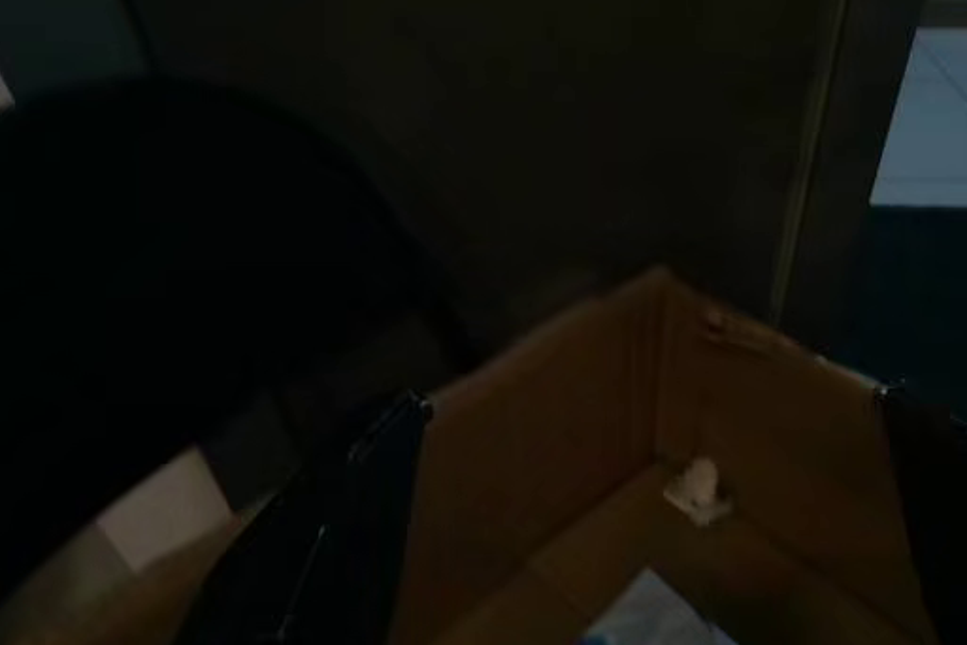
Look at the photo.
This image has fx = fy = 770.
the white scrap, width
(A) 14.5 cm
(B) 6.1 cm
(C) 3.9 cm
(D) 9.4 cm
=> C
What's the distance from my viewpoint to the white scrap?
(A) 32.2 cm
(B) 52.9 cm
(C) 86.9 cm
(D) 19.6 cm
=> B
